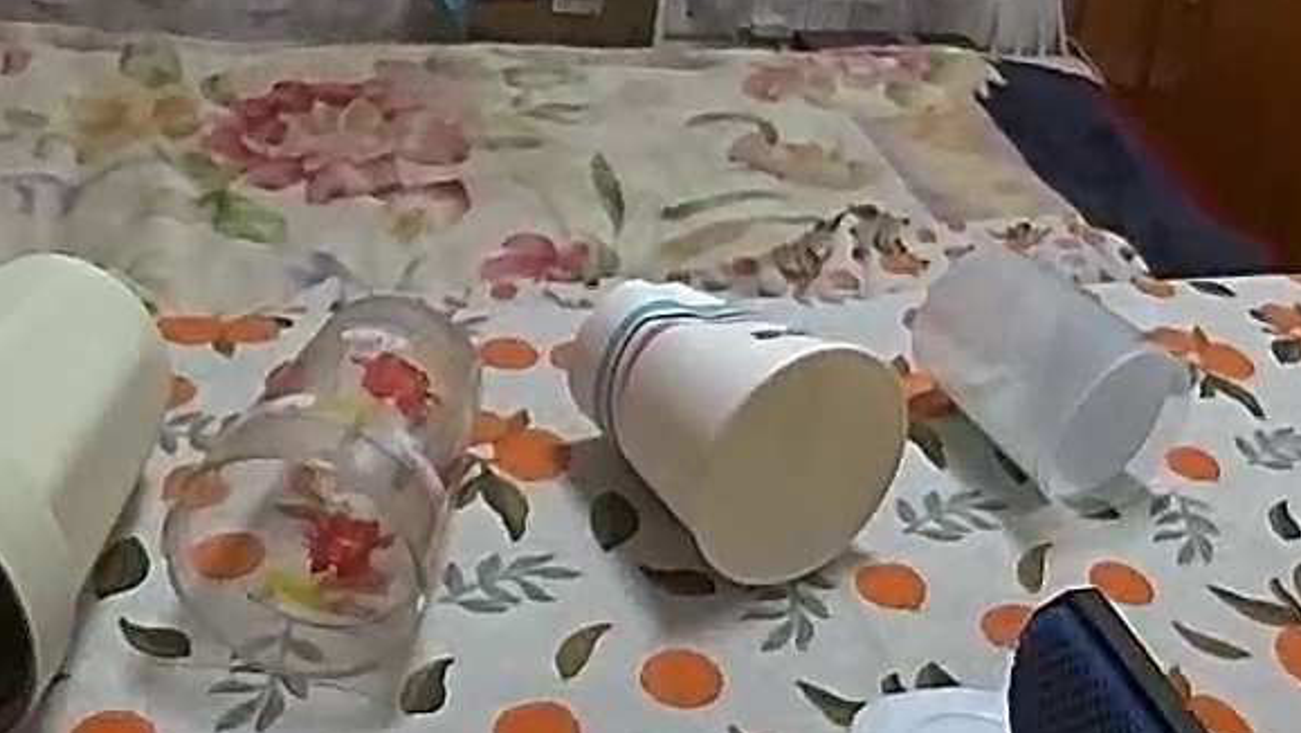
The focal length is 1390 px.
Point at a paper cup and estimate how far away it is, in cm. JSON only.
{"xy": [756, 426], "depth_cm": 34.5}
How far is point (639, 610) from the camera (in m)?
0.357
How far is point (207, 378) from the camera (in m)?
0.458
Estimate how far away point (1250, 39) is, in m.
1.826
